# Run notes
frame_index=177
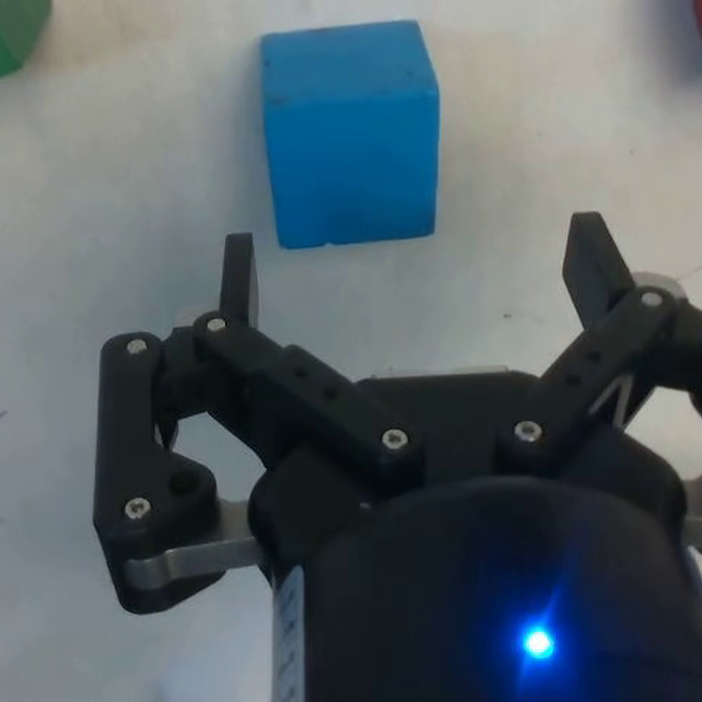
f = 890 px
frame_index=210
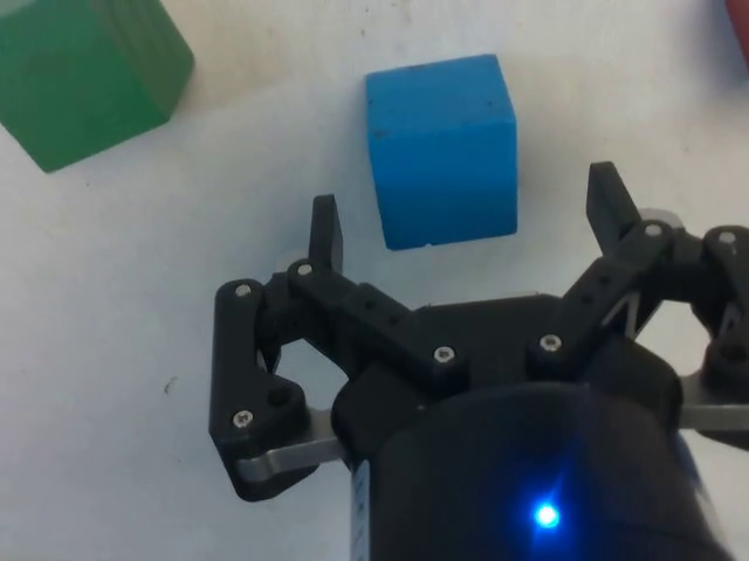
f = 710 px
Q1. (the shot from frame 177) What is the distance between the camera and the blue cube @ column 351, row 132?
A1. 25.2 centimetres

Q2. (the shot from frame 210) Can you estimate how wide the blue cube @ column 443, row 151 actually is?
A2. 4.9 centimetres

